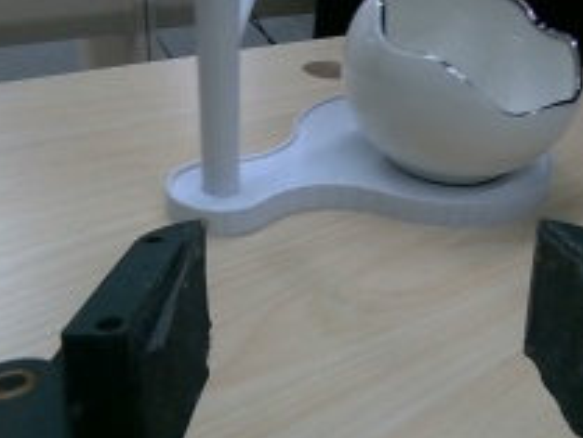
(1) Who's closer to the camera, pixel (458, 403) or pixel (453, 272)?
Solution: pixel (458, 403)
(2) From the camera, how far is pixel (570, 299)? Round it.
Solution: around 9 cm
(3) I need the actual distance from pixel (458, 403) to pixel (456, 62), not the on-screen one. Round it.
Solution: around 24 cm
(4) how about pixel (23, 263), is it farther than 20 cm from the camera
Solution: yes
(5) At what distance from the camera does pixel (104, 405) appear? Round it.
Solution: around 7 cm
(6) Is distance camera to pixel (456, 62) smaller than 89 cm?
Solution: yes
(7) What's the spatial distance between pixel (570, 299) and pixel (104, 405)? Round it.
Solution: around 6 cm
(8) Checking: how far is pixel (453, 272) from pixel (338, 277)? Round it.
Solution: around 6 cm
